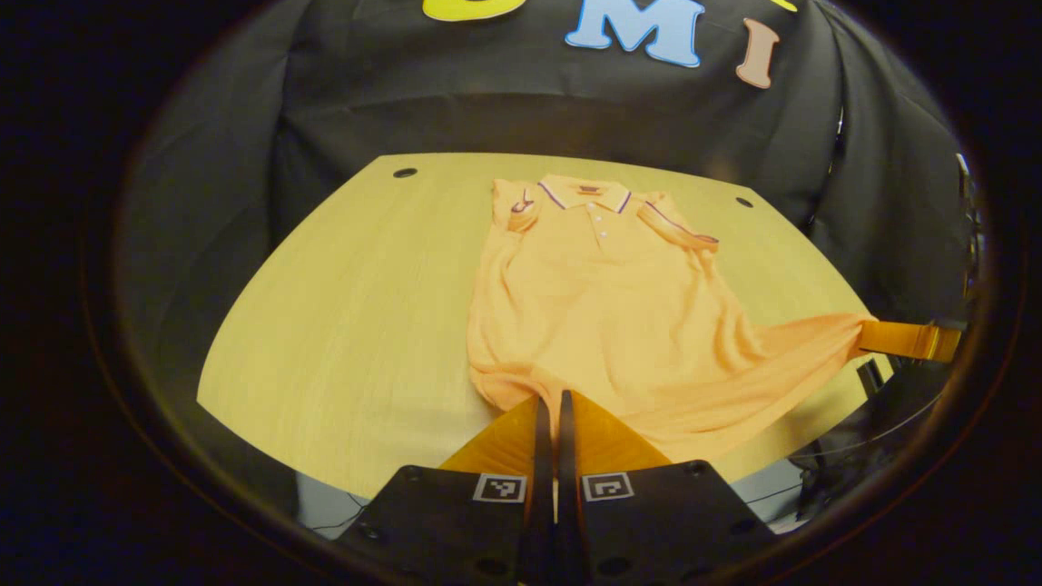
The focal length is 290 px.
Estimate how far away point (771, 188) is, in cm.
76.3
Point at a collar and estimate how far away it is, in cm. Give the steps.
Pixel: (566, 189)
Opposite edges: (544, 189), (628, 200)
Size in the image = sqrt((628 - 544)^2 + (200 - 189)^2) = 85 px
True size: about 16.6 cm
Depth = focal length * true size / size in the image = 290 * 16.6 / 85 = 56.6 cm
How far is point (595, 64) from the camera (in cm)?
59.0
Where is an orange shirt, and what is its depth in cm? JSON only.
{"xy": [607, 316], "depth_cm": 31.8}
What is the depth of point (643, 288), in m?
0.357
